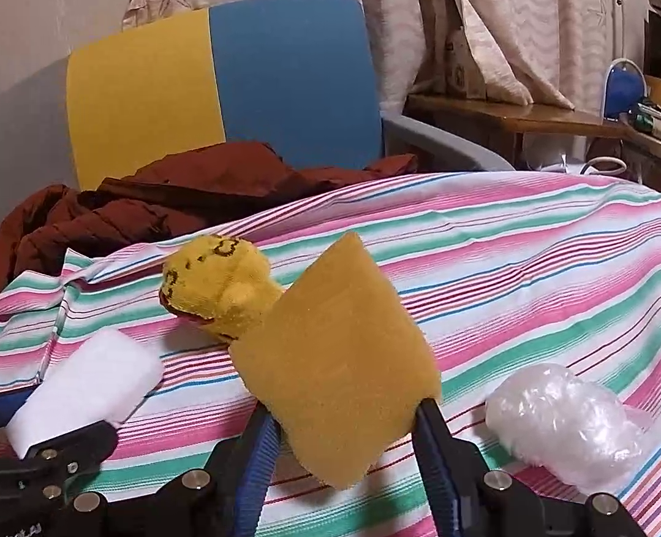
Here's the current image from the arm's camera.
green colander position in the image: green colander not visible
yellow sponge (x, y): [342, 351]
the surface at [573, 149] distance to camera: 856 mm
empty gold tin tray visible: false
